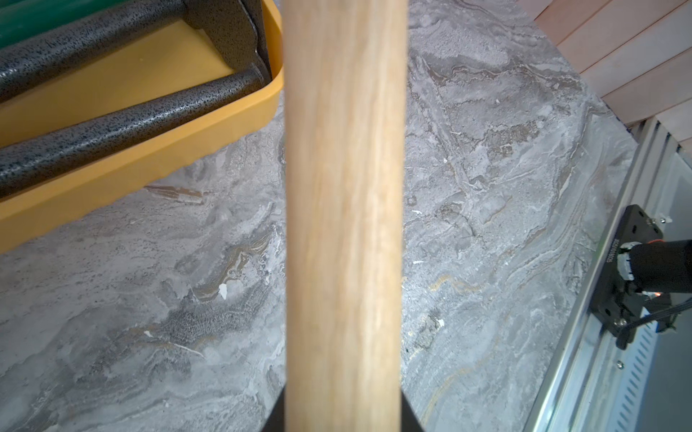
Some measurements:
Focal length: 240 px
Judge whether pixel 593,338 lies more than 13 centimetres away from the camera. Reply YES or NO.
YES.
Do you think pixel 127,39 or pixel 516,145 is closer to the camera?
pixel 127,39
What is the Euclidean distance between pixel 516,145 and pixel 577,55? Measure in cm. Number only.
29.4
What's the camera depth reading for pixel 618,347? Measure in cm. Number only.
29.8
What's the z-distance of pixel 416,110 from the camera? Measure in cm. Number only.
30.8
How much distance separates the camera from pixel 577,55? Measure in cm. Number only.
45.4
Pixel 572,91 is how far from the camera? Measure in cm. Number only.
40.1
